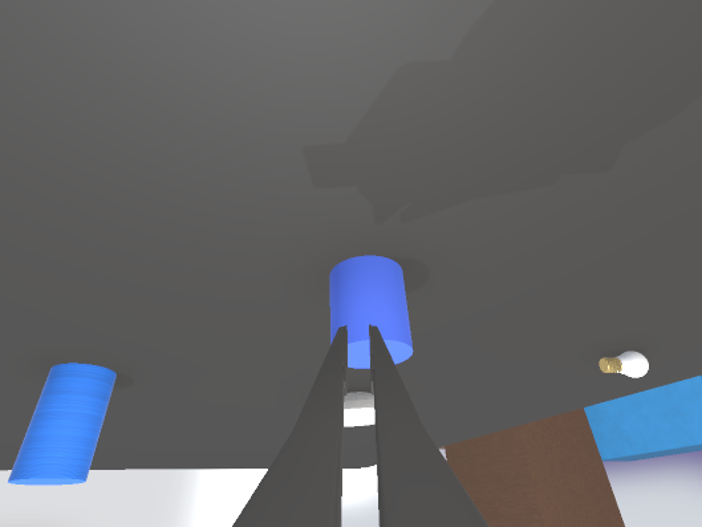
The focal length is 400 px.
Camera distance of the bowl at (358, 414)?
19.5 inches.
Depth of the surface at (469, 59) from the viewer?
5.0 inches.
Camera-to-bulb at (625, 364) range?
14.4 inches.
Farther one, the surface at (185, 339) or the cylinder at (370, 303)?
The surface at (185, 339).
